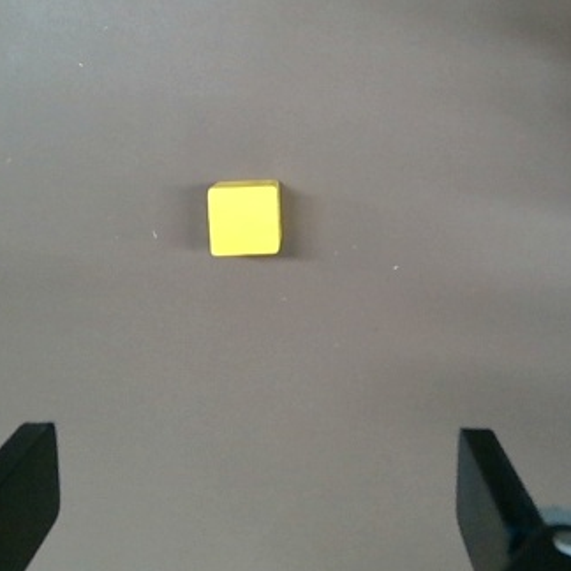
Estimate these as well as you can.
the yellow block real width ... 5.2 centimetres
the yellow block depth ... 48.7 centimetres
